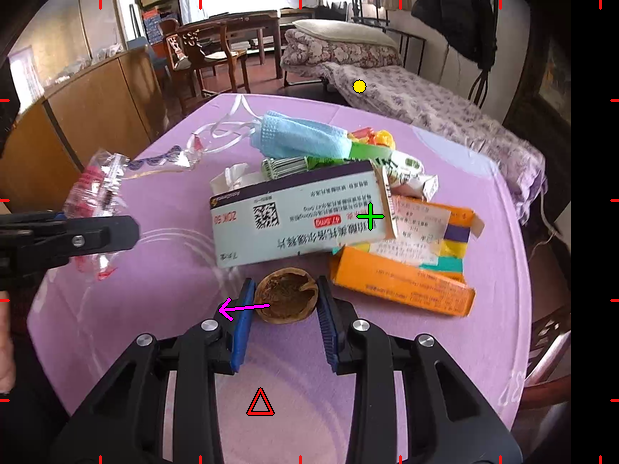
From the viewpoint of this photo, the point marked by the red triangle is 9cm away.
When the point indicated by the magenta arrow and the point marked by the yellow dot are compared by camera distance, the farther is the point marked by the yellow dot.
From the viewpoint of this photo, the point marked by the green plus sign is 11cm away.
